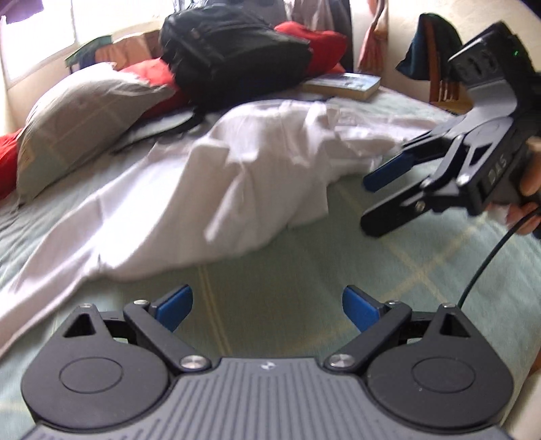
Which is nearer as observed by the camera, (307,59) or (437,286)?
(437,286)

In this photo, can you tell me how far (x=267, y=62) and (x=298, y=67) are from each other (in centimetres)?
12.3

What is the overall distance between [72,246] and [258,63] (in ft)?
1.633

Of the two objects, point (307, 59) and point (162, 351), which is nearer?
point (162, 351)

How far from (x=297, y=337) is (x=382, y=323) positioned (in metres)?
0.083

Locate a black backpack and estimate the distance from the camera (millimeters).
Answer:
[233,54], 423 millimeters

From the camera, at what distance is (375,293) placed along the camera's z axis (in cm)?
16.7

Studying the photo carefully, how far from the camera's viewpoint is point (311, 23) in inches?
54.72

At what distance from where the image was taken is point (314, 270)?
188 millimetres

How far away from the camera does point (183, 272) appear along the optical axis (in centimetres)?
19.5

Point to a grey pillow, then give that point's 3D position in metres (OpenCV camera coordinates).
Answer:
[85, 115], at (-0.404, -0.248, 0.406)

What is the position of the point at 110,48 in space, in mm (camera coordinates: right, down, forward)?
(-1009, -1150, 1067)

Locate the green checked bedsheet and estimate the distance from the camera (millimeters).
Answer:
[304,281], 181 millimeters

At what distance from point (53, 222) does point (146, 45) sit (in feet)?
5.161

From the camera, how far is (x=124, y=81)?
46.4 centimetres

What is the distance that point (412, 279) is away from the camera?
171 millimetres

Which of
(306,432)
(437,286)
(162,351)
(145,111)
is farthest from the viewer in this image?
(145,111)

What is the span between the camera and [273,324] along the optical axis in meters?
0.158

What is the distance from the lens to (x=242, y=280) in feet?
0.611

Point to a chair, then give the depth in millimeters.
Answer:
(436, 58), 781 millimeters

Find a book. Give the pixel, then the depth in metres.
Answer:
(345, 85), 0.594 metres

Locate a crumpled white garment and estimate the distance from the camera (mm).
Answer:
(203,179), 172 mm

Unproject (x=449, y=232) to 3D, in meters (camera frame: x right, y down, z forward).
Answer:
(0.178, 0.005, 0.200)
